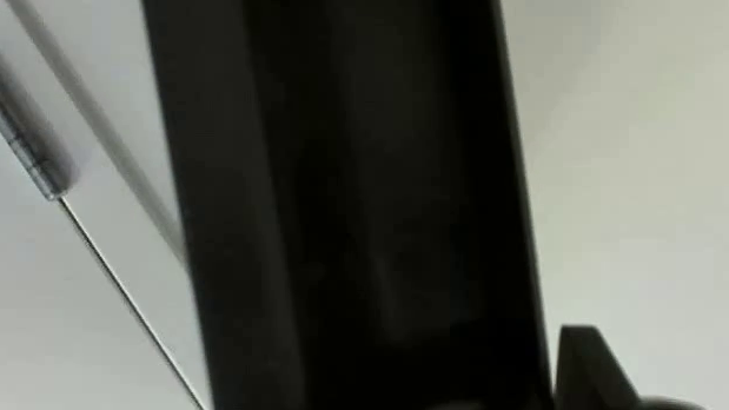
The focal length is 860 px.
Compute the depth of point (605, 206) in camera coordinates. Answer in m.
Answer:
0.665
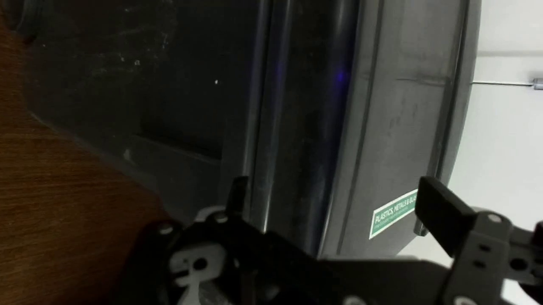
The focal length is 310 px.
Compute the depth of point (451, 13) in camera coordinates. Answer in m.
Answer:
0.413
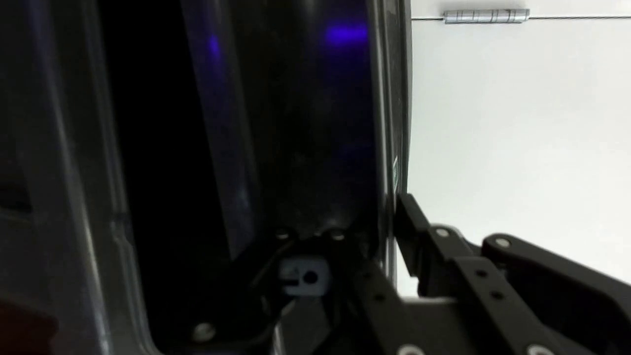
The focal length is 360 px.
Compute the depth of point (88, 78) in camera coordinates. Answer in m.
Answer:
0.145
